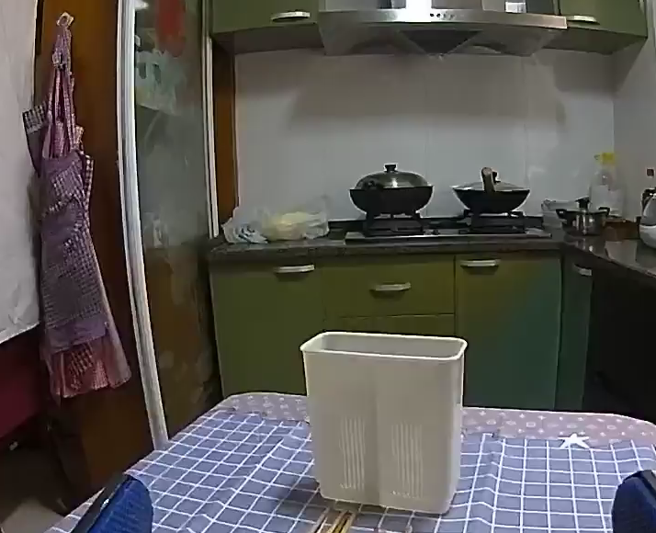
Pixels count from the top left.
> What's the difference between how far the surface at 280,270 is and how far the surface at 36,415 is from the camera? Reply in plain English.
Just about 0.44 metres.
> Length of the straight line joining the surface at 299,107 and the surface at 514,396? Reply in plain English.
approx 1.52 metres
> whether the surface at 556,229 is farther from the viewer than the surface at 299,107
No
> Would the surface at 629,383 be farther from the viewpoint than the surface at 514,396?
No
